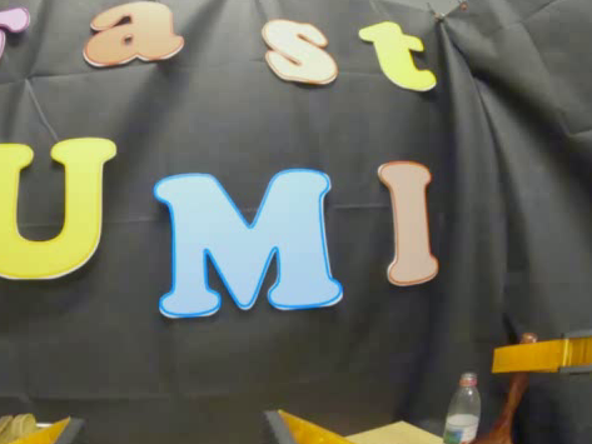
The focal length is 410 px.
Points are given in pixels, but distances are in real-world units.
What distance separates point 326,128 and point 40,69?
0.730 metres

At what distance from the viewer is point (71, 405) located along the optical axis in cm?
63.9

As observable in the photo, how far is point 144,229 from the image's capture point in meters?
0.772

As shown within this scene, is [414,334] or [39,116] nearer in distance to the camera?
[39,116]

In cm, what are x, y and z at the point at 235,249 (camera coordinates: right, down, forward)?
(-12.4, 6.5, 82.0)

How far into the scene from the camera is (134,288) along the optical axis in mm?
740

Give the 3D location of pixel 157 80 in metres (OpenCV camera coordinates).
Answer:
(-0.306, -0.390, 0.856)

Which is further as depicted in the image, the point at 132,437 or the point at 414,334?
the point at 414,334

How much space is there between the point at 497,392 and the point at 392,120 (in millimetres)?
796

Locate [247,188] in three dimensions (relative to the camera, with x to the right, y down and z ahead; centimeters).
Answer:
(-10.5, -8.4, 87.1)

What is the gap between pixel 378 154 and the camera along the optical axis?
100.5cm

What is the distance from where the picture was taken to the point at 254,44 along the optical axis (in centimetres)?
97.9

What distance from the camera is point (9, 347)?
0.612 m

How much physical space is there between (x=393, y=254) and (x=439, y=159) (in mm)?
325

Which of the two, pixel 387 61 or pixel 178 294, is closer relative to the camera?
pixel 178 294

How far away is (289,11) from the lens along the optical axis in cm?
106.0

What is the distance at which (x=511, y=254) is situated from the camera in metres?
0.843

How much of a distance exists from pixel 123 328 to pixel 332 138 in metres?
0.700

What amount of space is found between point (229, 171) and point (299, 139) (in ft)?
0.672

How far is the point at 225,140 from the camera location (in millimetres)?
880

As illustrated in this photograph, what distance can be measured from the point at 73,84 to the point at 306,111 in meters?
0.572
